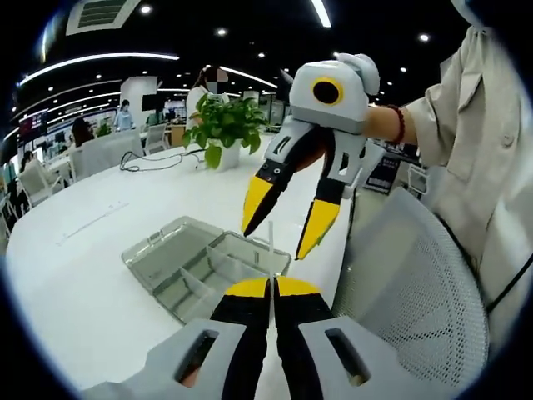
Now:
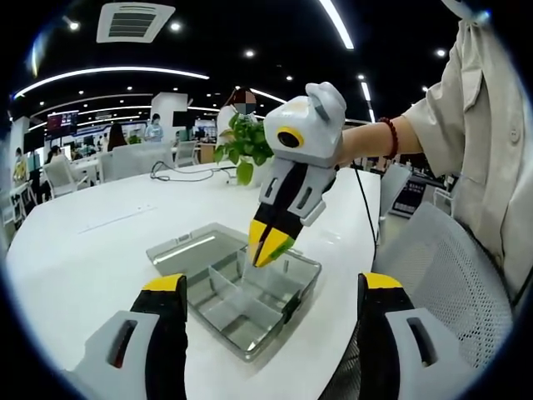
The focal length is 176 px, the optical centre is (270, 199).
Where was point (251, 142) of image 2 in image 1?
[219, 124]
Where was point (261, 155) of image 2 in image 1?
[230, 137]
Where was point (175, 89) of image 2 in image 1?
[144, 72]
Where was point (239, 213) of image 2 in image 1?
[208, 202]
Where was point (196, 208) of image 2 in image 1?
[165, 200]
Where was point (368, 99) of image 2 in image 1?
hidden
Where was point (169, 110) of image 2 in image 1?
[138, 94]
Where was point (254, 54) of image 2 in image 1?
[226, 32]
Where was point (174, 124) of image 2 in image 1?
[143, 109]
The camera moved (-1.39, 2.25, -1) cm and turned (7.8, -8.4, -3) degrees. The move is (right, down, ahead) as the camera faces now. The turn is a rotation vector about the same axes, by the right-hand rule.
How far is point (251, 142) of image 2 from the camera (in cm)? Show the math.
Match in image 1: (219, 124)
Lens distortion: too large to triangulate
Estimated depth ≈ 65.8 cm
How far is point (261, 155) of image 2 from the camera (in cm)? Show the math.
Match in image 1: (230, 137)
Lens distortion: small
Without the rotation = (230, 137) rotated by (-7.8, 8.4, 3) degrees = (260, 163)
Parallax in y = 163 - 155 = 8 px, too small to triangulate
Estimated depth ≈ 68.3 cm
